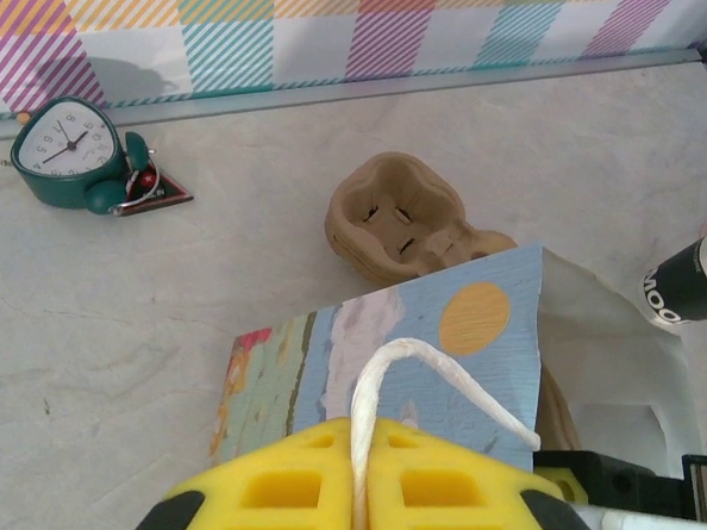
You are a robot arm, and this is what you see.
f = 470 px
The spot at (271, 263): more than 900mm from the lens or not?
A. Yes B. No
B

The spot at (26, 86): more than 200mm from the lens or not?
A. No B. Yes
B

The spot at (499, 168): more than 220mm from the lens or not?
A. No B. Yes
B

